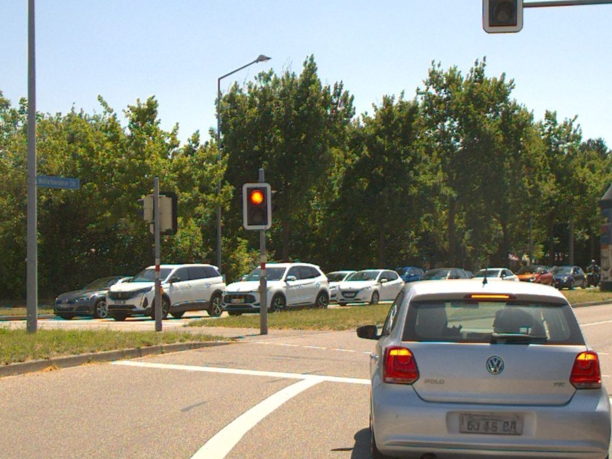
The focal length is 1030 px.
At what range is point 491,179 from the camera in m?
63.3

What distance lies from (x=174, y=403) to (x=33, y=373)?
3818 millimetres

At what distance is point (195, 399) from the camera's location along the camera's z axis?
12135mm

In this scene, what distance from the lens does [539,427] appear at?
690cm

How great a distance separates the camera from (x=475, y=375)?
7018 millimetres

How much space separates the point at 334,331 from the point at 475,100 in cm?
4204

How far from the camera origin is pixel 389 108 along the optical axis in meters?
57.4

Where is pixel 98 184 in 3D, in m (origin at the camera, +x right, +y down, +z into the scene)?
(-8.23, -1.71, 40.68)

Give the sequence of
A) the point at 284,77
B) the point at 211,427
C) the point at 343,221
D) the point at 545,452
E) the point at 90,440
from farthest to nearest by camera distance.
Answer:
the point at 343,221
the point at 284,77
the point at 211,427
the point at 90,440
the point at 545,452

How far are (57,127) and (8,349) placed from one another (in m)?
25.3

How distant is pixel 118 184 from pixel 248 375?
25.9m

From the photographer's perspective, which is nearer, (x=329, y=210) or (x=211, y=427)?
(x=211, y=427)

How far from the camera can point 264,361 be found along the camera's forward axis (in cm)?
1735

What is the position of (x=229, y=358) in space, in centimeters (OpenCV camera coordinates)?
(-129, 209, 1752)

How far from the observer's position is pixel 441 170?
206 feet

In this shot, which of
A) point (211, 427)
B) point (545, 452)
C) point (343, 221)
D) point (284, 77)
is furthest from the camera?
point (343, 221)

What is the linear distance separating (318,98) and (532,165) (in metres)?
22.1

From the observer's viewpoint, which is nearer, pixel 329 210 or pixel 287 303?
pixel 287 303

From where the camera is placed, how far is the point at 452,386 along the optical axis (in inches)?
277

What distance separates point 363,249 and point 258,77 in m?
20.7

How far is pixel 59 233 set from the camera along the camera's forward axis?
148 feet

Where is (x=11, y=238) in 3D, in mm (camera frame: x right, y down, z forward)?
(-12174, 357, 42212)

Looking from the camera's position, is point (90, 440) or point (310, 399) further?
point (310, 399)
